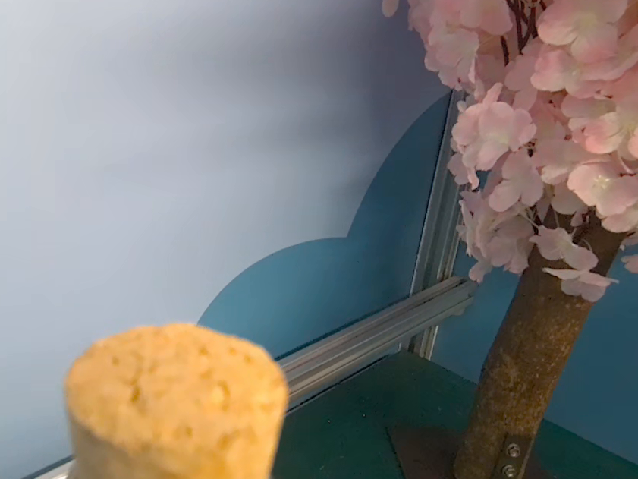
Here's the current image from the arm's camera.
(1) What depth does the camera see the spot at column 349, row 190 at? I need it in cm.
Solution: 59.0
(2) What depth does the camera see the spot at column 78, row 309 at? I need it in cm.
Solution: 36.2
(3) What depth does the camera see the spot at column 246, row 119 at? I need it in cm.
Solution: 44.4
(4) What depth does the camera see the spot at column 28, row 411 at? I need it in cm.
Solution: 34.9
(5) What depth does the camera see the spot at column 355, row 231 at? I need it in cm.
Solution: 62.2
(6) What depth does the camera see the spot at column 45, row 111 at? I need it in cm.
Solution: 30.2
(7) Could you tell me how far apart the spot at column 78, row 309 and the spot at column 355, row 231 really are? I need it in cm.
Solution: 34.5
